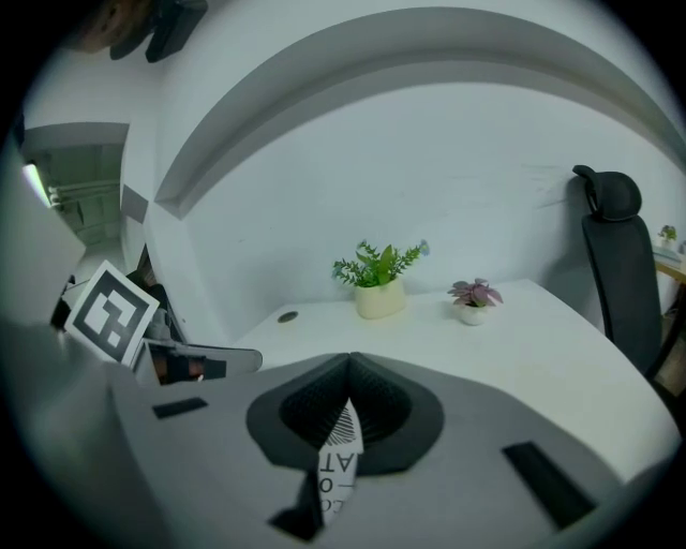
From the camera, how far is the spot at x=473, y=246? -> 359 mm
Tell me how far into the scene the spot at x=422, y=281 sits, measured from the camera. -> 423 mm
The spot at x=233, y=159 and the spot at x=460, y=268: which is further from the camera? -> the spot at x=233, y=159
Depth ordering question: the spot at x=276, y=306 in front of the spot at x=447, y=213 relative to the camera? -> no
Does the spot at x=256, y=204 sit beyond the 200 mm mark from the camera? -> yes
